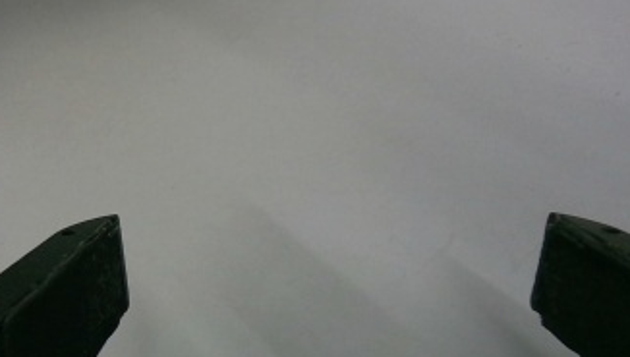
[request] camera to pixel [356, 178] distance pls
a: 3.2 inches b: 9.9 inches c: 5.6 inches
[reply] c
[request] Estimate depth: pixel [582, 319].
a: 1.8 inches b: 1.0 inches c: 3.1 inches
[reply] c
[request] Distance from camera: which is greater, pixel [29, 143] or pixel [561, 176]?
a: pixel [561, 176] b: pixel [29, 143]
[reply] b
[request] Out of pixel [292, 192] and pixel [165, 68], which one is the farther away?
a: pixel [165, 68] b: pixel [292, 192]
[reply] a
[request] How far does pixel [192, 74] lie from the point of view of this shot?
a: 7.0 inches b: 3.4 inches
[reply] a
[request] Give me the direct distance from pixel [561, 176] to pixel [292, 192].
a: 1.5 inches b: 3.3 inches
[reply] b
